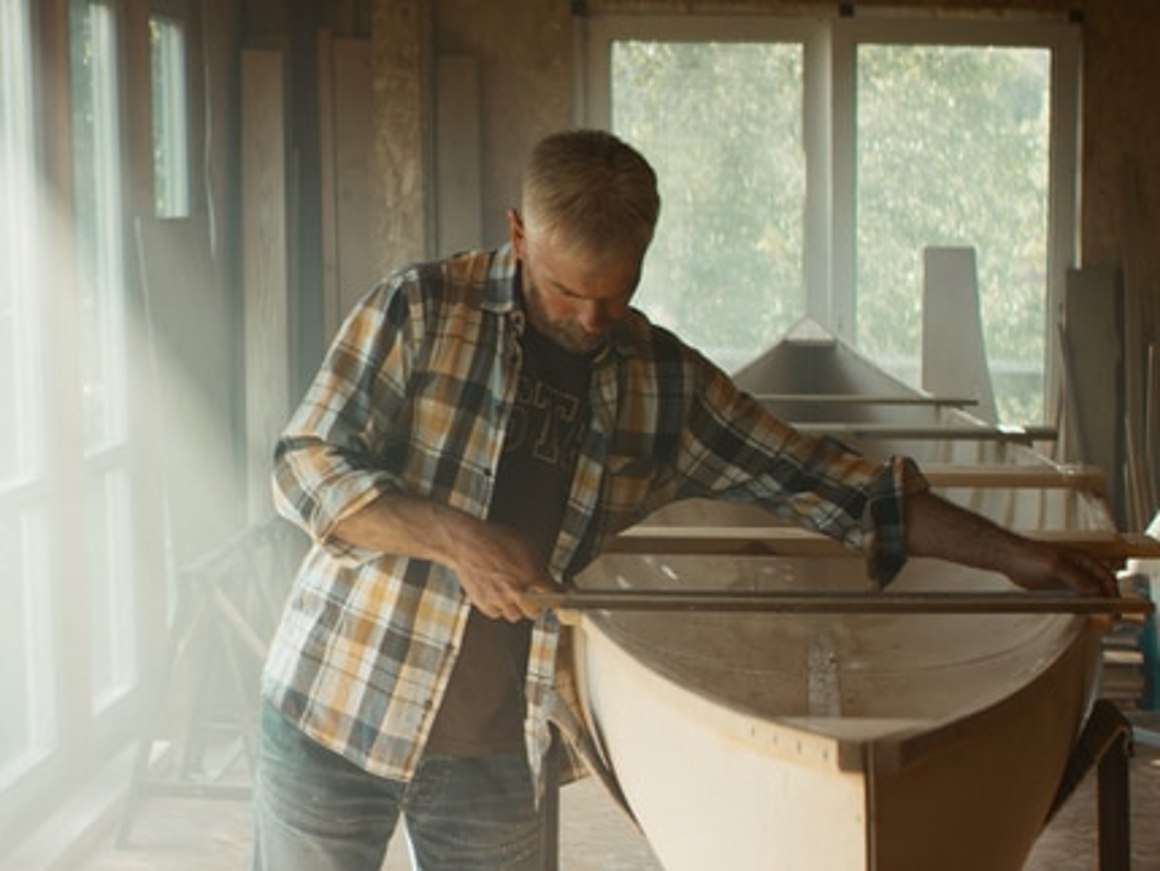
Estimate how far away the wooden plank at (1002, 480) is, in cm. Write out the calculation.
Endpoints: (922, 474), (1107, 480)
True size ≈ 35.6 cm
Size in pixels = √((1107 - 922)² + (480 - 474)²) = 185 px
Focal length ≈ 2280 px
Depth = focal length · true size / size in pixels = 2280 · 35.6 / 185 = 438.7 cm
